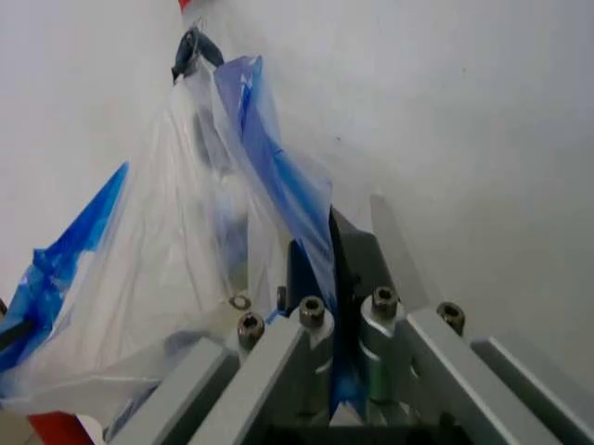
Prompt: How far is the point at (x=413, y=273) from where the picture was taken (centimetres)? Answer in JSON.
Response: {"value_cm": 37.5}

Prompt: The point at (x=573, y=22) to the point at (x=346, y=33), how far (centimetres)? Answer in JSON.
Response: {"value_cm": 20.0}

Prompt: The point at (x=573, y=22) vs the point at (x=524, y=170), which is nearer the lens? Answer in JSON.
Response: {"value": "point at (x=573, y=22)"}

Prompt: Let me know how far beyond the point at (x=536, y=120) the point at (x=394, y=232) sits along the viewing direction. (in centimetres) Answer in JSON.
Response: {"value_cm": 7.6}

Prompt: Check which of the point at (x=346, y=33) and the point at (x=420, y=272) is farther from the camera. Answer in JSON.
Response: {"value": "point at (x=420, y=272)"}

